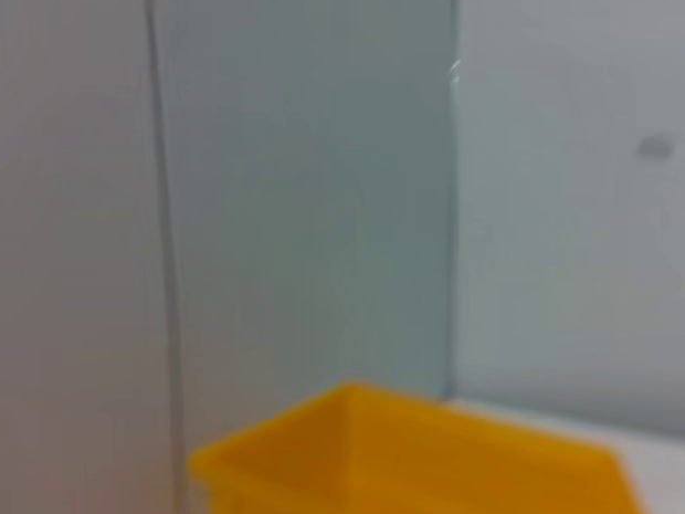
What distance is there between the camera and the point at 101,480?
388 millimetres

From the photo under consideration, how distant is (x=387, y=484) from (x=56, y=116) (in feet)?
0.988

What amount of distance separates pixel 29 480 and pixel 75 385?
0.172 feet

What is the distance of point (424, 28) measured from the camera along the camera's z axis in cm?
65.2

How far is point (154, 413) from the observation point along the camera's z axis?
0.415 metres

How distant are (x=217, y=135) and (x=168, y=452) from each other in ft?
0.675

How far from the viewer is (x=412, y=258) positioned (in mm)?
670

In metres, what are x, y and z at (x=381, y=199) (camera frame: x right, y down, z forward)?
(0.036, -0.052, 0.612)

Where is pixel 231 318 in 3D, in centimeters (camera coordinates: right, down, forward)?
(-7.7, 4.3, 46.3)

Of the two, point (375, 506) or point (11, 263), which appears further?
point (375, 506)

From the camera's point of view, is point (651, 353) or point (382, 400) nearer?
point (382, 400)

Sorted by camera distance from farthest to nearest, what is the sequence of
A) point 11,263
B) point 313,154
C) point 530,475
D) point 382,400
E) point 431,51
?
point 431,51, point 313,154, point 382,400, point 530,475, point 11,263

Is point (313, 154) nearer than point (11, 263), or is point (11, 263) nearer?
point (11, 263)

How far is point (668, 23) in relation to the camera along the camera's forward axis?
0.642m

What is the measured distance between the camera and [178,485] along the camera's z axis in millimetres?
436

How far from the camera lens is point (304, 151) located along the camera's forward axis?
0.515 meters

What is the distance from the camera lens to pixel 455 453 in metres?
0.416

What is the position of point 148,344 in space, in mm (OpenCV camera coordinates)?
(-117, 53, 408)

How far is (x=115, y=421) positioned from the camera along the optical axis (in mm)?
392

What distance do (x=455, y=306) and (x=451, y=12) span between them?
0.313 meters

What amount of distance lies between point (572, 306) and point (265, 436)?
17.66 inches

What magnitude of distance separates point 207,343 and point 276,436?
85 millimetres

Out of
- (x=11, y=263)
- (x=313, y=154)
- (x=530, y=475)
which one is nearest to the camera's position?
(x=11, y=263)
